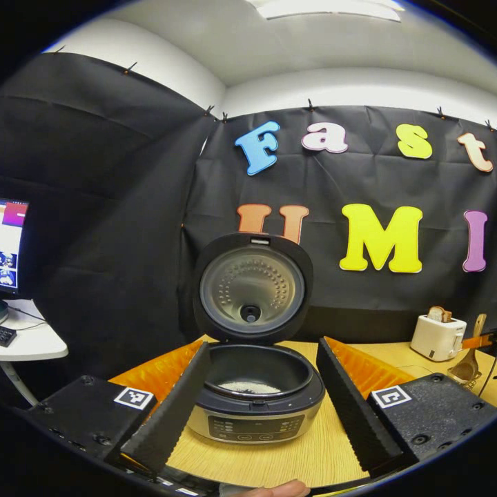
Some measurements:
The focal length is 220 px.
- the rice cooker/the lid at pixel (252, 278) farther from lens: The lid
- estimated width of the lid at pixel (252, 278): 21.9 cm
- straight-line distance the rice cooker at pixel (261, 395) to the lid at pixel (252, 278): 24.2 cm
